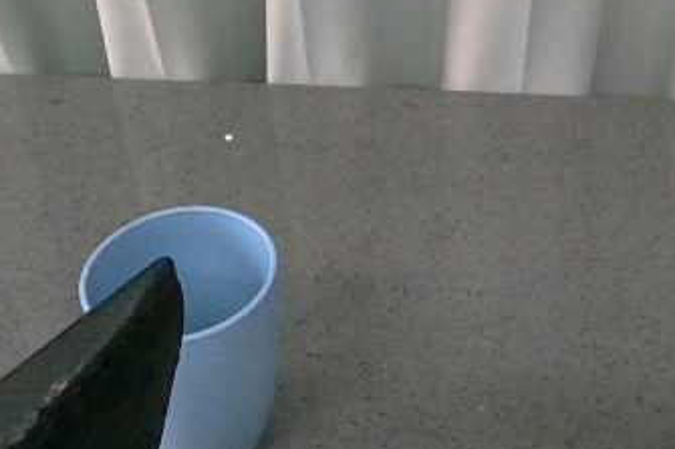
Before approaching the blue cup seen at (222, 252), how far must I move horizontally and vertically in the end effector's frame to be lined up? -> 10.7 centimeters to the left, 17.2 centimeters down
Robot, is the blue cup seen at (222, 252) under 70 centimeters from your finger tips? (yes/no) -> yes
